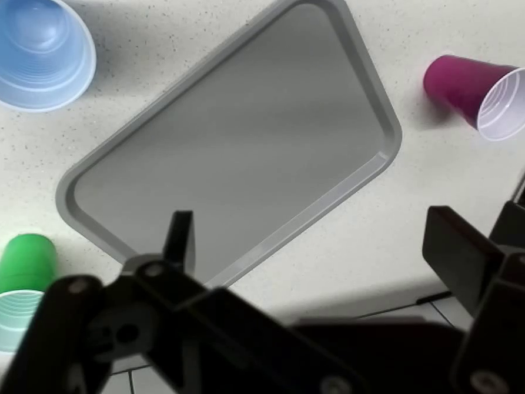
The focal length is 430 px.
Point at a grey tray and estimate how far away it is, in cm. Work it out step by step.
Position in the image: (268, 136)
Opposite edges: (115, 257), (368, 55)
Size in the image = sqrt((368 - 115)^2 + (257 - 55)^2) = 324 px
True size ≈ 41.1 cm
Depth = focal length * true size / size in the image = 430 * 41.1 / 324 = 54.5 cm
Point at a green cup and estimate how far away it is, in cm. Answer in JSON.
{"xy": [25, 274], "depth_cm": 45.2}
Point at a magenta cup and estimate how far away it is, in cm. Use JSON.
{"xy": [503, 99], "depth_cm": 54.6}
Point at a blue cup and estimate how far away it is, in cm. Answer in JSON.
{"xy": [27, 44], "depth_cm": 41.8}
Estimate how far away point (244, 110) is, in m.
0.528
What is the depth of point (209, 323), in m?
0.087
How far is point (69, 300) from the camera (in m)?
0.100
